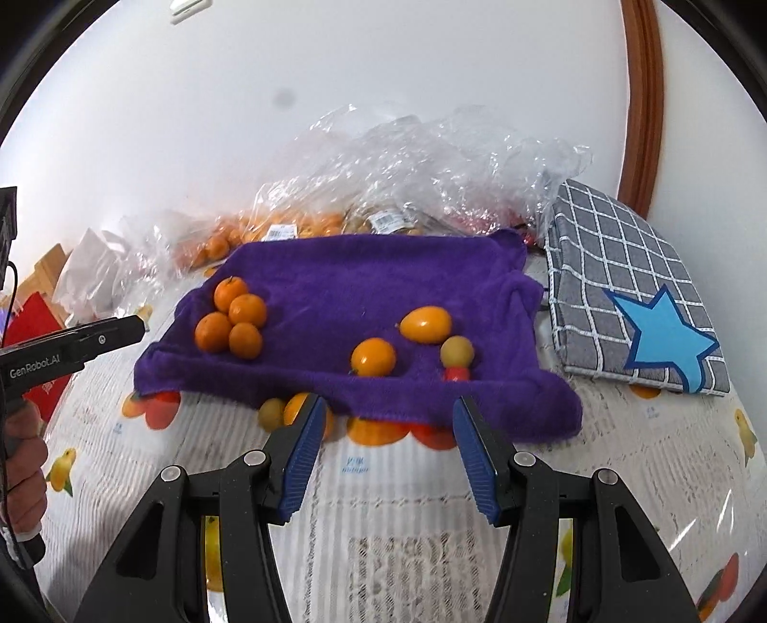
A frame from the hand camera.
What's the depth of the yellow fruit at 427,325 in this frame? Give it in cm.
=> 23.4 cm
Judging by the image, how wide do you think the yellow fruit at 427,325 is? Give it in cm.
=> 3.0 cm
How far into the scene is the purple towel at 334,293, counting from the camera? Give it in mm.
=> 313 mm
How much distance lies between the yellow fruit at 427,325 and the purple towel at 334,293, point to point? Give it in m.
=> 0.124 m
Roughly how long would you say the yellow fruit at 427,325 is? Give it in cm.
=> 4.3 cm
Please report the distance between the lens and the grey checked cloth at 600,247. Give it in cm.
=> 29.0 cm
